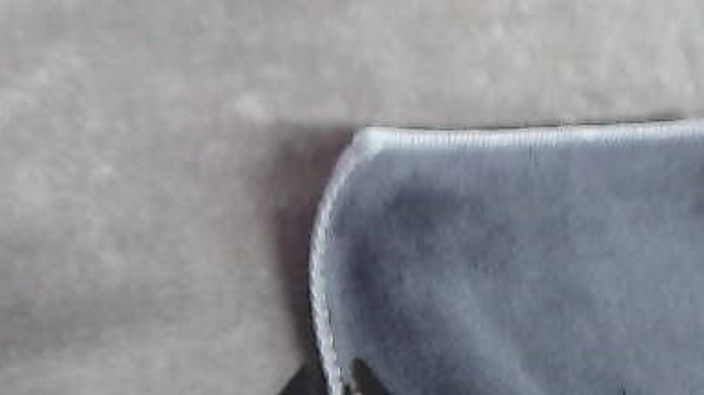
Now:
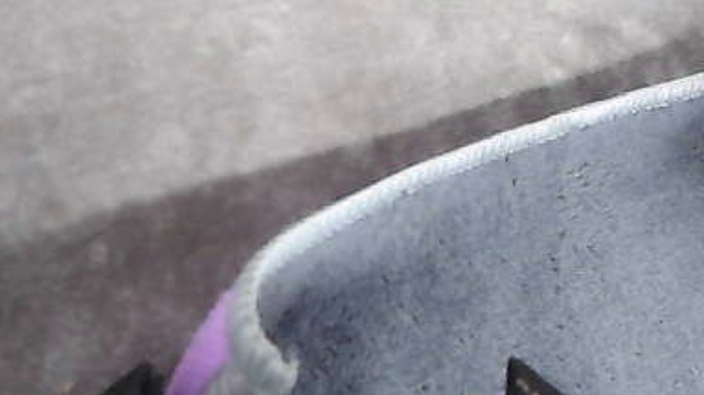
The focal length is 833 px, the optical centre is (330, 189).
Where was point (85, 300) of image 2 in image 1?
[294, 170]
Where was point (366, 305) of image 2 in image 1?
[442, 209]
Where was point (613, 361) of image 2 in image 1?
[608, 293]
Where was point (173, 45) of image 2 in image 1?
[342, 60]
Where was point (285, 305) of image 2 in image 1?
[396, 193]
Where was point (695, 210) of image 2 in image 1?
[671, 216]
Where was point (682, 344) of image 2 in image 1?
[663, 299]
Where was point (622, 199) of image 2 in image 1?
[614, 195]
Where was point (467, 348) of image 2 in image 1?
[504, 252]
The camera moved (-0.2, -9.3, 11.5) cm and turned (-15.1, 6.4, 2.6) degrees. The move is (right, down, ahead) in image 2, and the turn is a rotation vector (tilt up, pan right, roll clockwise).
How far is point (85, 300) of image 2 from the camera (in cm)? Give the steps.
Match in image 1: (294, 170)
Lens distortion: small
With the camera's turn undone = (294, 170) rotated by (15.1, -6.4, -2.6) degrees = (190, -54)
Parallax in y = -54 - 300 = -354 px
Pixels from centre = -54 - 189 = -243 px
Depth = (focal length * move down - pixels from centre * move ahead) / parallax = (833 * (-9.3) - (-243) * 11.5) / (-354) = (-7746.9 - (-2794.5)) / (-354) = -4952.4 / (-354) = 14.0 cm
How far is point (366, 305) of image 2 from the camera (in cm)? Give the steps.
Match in image 1: (442, 209)
Lens distortion: small
With the camera's turn undone = (442, 209) rotated by (15.1, -6.4, -2.6) degrees = (345, -17)
Parallax in y = -17 - 305 = -322 px
Pixels from centre = -17 - 189 = -206 px
Depth = (focal length * move down - pixels from centre * move ahead) / parallax = (833 * (-9.3) - (-206) * 11.5) / (-322) = (-7746.9 - (-2369)) / (-322) = -5377.9 / (-322) = 16.7 cm
